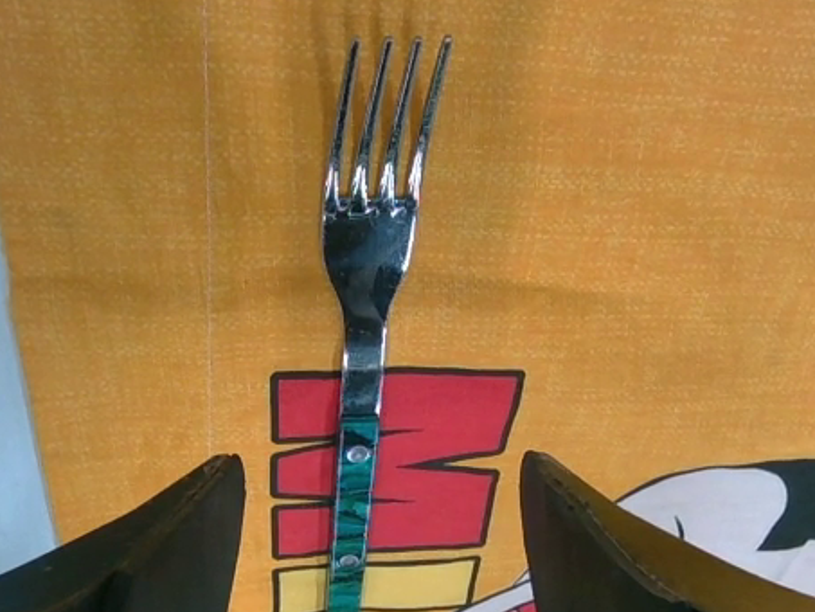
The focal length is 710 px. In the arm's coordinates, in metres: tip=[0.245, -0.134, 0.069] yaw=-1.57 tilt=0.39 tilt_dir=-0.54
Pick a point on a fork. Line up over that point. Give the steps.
Fork: pixel (367, 227)
Going straight down, the gripper lands at: (342, 357)
Gap right in the image ≈ 0.007 m
Gap up in the image ≈ 0.036 m
Image right, in the arm's axes = (cos(yaw), sin(yaw)) = (cos(-1.57), sin(-1.57)) = (0.001, -1.000)
Image up, in the arm's axes = (-sin(yaw), cos(yaw)) = (1.000, 0.001)
Move = gap right · image right + gap up · image up = 0.007 · (0.001, -1.000) + 0.036 · (1.000, 0.001) = (0.036, -0.007) m
Goal = tip + move = (0.245, -0.134) + (0.036, -0.007) = (0.281, -0.141) m
Length of the move = √(0.036² + (-0.007)²) = 0.037 m
Lined up to begin with (within 0.02 m)? 0.037 ≥ 0.02, so no
